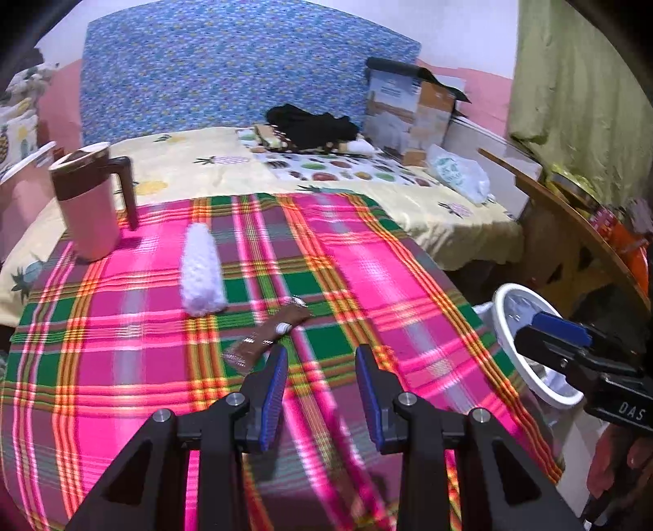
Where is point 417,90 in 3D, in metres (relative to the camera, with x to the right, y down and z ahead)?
(0.435, -0.914, 0.846)

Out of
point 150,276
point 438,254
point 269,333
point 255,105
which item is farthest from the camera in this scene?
point 255,105

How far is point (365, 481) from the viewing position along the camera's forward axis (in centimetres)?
13.3

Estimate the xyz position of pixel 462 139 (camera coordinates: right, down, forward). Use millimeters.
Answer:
(767, -814, 1065)

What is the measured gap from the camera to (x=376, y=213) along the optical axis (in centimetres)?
42.2

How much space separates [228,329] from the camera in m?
0.205

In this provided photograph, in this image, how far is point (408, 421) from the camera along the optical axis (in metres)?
0.069

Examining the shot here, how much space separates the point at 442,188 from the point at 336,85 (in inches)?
32.77

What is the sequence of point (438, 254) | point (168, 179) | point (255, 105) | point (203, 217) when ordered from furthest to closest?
point (255, 105) > point (438, 254) > point (168, 179) > point (203, 217)

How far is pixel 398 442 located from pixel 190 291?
0.642 ft

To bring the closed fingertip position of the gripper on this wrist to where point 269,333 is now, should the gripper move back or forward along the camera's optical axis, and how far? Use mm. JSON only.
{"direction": "forward", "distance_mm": 69}

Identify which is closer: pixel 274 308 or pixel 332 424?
pixel 332 424

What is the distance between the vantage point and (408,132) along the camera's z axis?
3.353ft

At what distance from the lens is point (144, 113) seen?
76.2 cm

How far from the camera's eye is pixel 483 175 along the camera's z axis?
0.891 meters

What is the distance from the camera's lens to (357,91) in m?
1.131

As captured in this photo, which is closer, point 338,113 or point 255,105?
point 255,105

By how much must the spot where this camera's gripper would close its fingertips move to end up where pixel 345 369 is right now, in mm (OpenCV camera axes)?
(18, 33, 70)

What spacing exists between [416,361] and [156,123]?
1.404m

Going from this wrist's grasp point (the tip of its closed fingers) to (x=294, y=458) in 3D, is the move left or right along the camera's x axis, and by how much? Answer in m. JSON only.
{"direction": "left", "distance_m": 0.020}

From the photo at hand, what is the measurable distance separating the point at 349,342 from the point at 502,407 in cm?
17.8

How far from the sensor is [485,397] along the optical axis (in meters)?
0.194

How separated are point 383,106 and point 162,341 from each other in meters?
1.425

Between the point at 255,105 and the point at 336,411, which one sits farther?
the point at 255,105

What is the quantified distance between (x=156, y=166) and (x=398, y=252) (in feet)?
2.635

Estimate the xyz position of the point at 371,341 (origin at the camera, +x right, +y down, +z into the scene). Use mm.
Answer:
(44, 51, 225)

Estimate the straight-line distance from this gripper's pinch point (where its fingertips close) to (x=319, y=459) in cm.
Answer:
8.3
